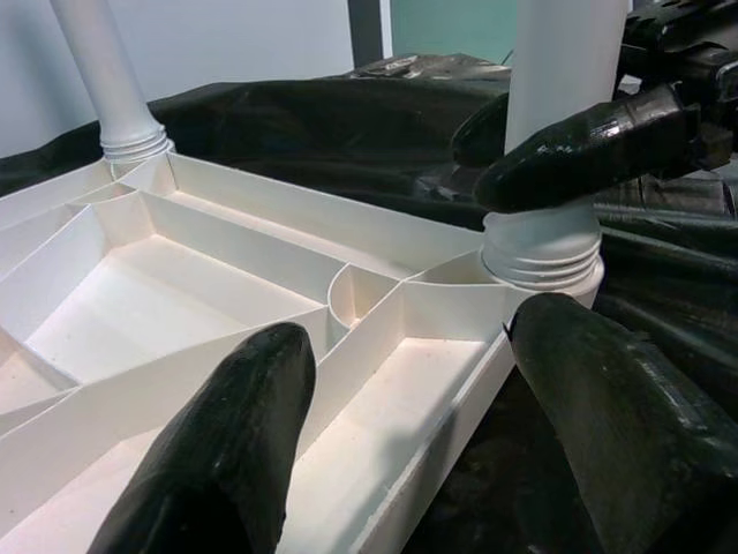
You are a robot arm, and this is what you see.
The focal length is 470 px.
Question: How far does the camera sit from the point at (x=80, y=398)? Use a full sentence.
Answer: The estimated depth of the point at (x=80, y=398) from the camera is 16.0 centimeters.

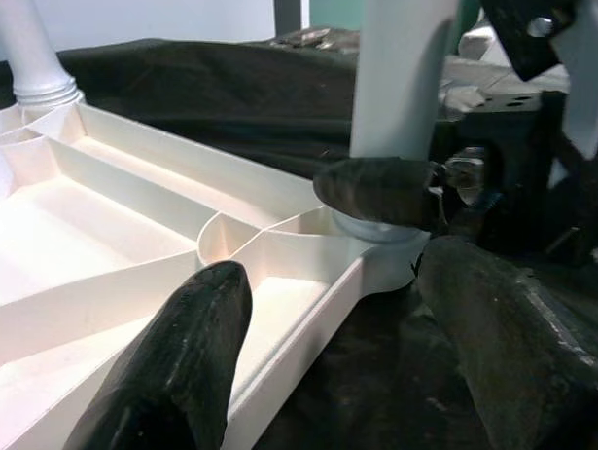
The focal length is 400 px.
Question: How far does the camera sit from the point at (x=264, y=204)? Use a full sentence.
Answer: The estimated depth of the point at (x=264, y=204) from the camera is 24.8 centimeters.

